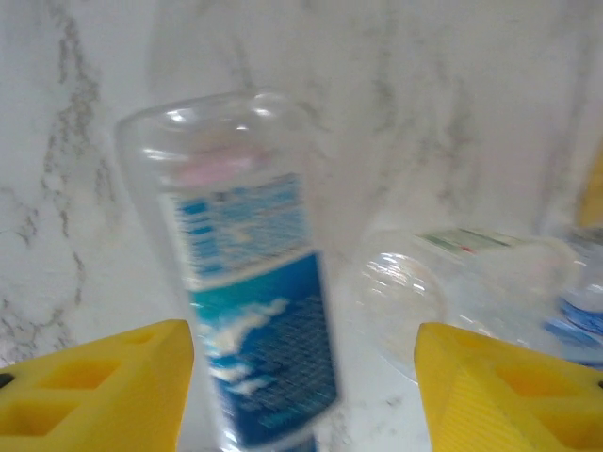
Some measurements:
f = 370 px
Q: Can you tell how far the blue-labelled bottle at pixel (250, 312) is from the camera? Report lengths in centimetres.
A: ~11.1 centimetres
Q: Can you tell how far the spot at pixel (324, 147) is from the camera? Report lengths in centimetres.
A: ~16.6 centimetres
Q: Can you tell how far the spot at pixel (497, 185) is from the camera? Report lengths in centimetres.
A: ~23.5 centimetres
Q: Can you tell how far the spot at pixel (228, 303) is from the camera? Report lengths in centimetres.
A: ~10.9 centimetres
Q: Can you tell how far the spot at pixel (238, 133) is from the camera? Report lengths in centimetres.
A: ~14.5 centimetres
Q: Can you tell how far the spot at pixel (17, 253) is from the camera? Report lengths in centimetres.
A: ~12.0 centimetres
